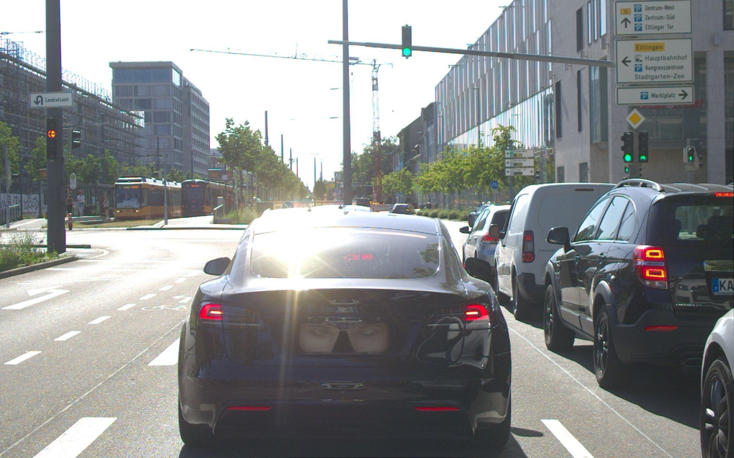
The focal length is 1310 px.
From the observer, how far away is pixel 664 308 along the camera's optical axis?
32.3ft

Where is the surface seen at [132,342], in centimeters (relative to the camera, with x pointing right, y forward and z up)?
(-249, 1408, -126)

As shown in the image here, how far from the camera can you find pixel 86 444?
8.24m

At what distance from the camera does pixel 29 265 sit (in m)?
26.2

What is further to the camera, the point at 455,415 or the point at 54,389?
the point at 54,389

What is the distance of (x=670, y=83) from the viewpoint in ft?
114

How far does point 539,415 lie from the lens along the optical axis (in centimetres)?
943

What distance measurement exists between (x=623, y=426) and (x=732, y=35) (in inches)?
2478

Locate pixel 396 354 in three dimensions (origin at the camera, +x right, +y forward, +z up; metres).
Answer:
(0.17, 7.12, -0.71)

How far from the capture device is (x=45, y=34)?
111 ft

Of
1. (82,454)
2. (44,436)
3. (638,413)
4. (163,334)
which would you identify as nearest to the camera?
(82,454)

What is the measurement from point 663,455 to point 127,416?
3.71 meters

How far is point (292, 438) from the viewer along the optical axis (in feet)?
23.6

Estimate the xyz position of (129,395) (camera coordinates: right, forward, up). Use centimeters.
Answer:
(-184, 1026, -134)

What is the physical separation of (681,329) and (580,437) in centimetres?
165

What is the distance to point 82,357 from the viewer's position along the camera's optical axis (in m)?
12.7

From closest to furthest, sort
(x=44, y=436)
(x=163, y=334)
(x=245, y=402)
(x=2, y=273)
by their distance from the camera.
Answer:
(x=245, y=402) < (x=44, y=436) < (x=163, y=334) < (x=2, y=273)

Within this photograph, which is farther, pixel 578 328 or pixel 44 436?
pixel 578 328

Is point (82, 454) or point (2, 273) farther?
point (2, 273)

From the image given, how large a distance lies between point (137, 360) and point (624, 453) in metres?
5.75

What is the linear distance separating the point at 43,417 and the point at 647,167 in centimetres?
5641

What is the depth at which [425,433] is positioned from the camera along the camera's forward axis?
22.9 feet

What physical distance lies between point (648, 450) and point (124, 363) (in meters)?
5.69
